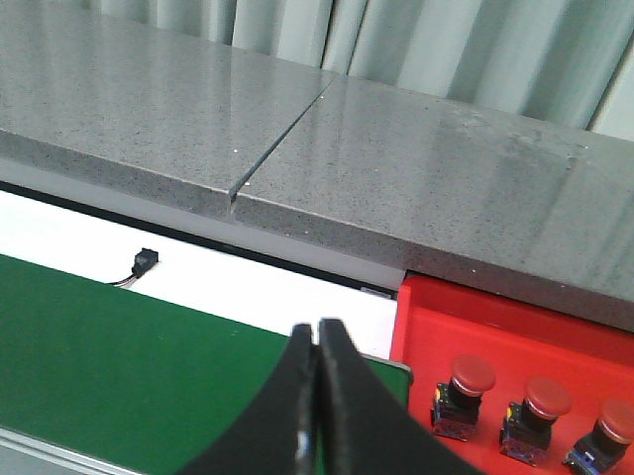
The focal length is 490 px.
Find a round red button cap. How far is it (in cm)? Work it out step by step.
Location: (472, 371)
Edges: (452, 373), (494, 373)
Apparent size = 494 − 452 = 42 px
Real size ≈ 3.7 cm
Distance from the camera = focal length × real size ÷ apparent size = 490 × 3.7 ÷ 42 = 43.2 cm
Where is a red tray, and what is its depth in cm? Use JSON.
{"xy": [446, 321], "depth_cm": 58.5}
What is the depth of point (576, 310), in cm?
54.5
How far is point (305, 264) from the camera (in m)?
0.616
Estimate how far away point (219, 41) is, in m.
1.156
